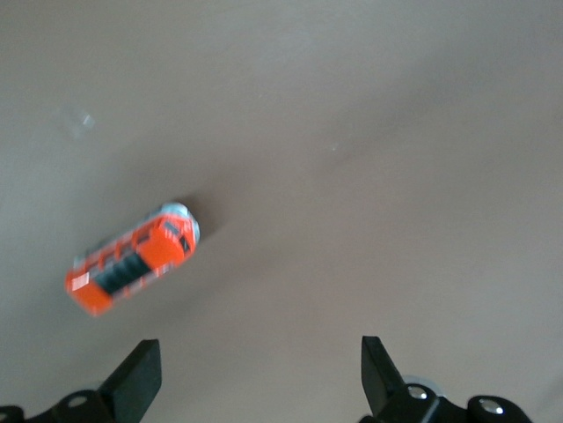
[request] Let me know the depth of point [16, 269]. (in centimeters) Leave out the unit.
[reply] 33.9
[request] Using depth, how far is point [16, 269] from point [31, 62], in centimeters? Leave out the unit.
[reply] 19.9
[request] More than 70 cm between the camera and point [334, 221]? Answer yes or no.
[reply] no
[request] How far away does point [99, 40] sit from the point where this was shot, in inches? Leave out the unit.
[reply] 11.3
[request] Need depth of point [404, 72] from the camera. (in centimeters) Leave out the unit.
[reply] 33.6
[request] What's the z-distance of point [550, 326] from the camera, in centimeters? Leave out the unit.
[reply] 48.8
